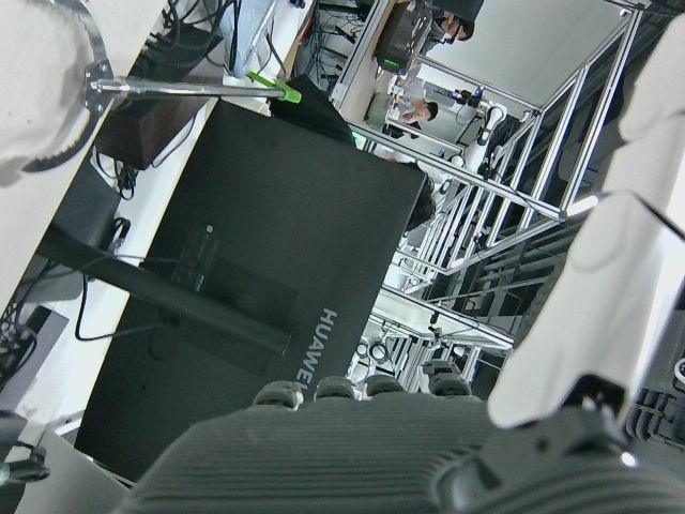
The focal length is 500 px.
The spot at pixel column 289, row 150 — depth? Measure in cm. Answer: Maybe 67.9cm.
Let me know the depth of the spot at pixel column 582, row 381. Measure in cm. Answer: About 7.0cm.
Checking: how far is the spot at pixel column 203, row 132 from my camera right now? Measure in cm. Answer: About 70.2cm from the camera.
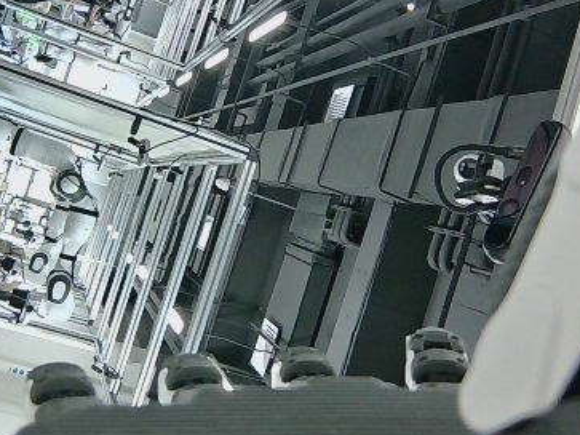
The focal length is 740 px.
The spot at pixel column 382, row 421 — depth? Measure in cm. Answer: Maybe 9.9cm.
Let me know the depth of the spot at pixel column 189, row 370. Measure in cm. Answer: About 20.1cm.
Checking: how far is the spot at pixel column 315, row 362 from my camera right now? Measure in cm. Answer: About 17.9cm from the camera.
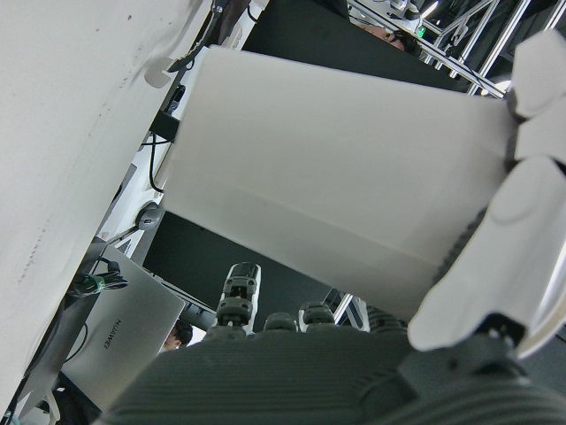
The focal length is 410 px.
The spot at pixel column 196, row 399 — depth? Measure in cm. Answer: Maybe 7.7cm.
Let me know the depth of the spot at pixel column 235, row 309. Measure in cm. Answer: About 15.1cm.
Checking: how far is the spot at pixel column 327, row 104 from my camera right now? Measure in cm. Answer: About 11.4cm from the camera.
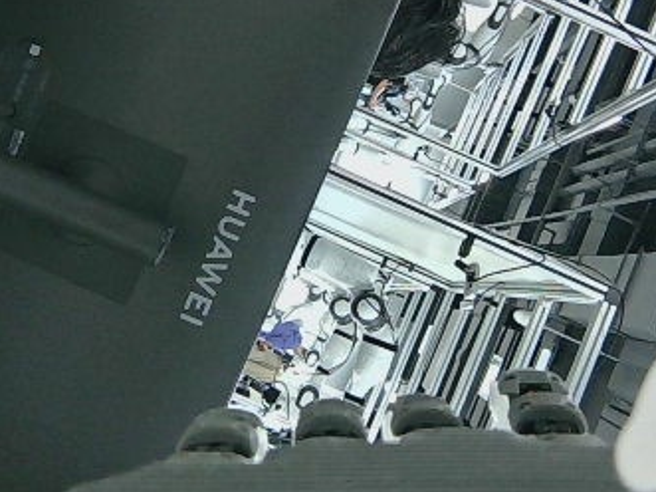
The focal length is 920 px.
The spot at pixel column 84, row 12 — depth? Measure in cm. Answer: Maybe 70.8cm.
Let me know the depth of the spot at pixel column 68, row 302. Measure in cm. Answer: About 70.4cm.
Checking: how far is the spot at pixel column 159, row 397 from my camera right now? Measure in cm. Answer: About 70.1cm from the camera.
